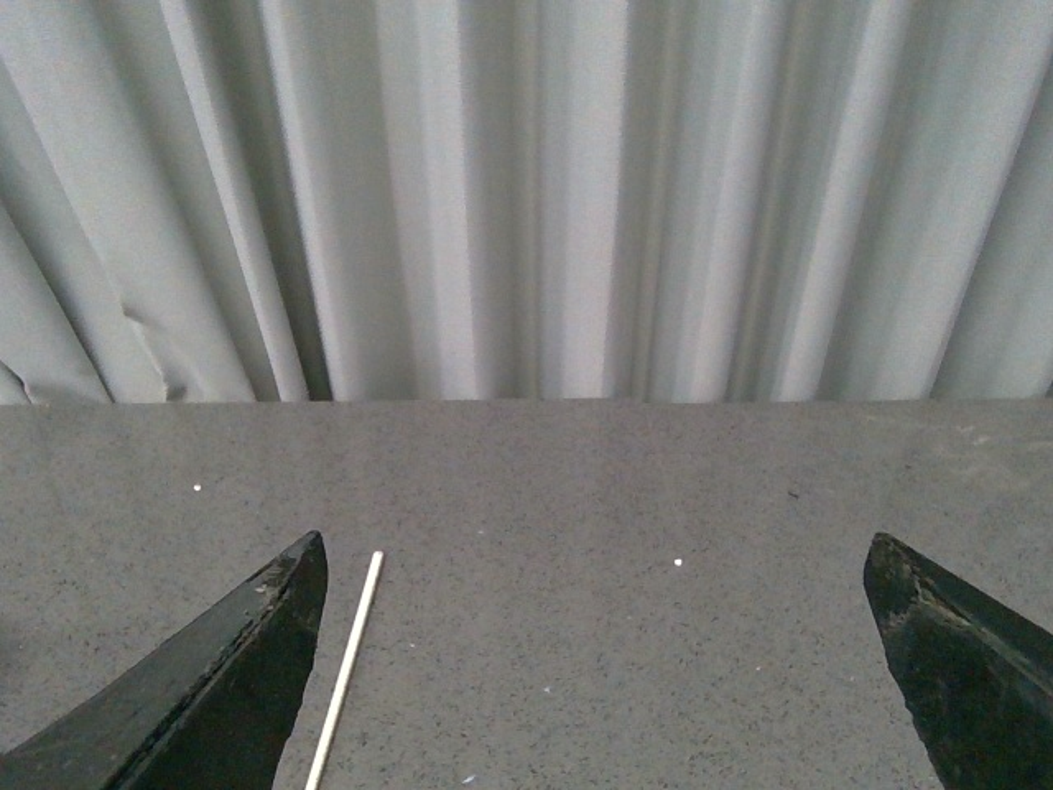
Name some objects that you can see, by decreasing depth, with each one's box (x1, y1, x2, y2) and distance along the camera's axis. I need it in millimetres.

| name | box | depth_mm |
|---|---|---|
| gray curtain | [0, 0, 1053, 403] | 578 |
| white stick | [306, 551, 383, 790] | 434 |

